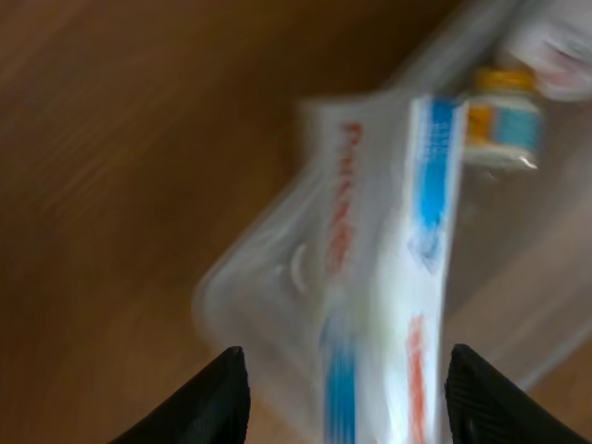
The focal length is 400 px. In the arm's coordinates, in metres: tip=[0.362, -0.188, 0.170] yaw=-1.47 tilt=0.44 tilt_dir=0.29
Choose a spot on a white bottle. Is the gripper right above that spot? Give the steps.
White bottle: pixel (588, 42)
Where the gripper would land: (373, 266)
Error right in the image ≈ 0.101 m
Error up in the image ≈ 0.117 m
Image right, in the arm's axes = (cos(yaw), sin(yaw)) = (cos(-1.47), sin(-1.47)) = (0.101, -0.995)
Image up, in the arm's axes = (-sin(yaw), cos(yaw)) = (0.995, 0.101)
Move = error right × image right + error up × image up = 0.101 × (0.101, -0.995) + 0.117 × (0.995, 0.101) = (0.127, -0.089) m
Goal = tip + move = (0.362, -0.188) + (0.127, -0.089) = (0.489, -0.277) m
Distance to move = √(0.127² + (-0.089)²) = 0.155 m
Lined up (within 0.02 m)? 0.155 ≥ 0.02, so no
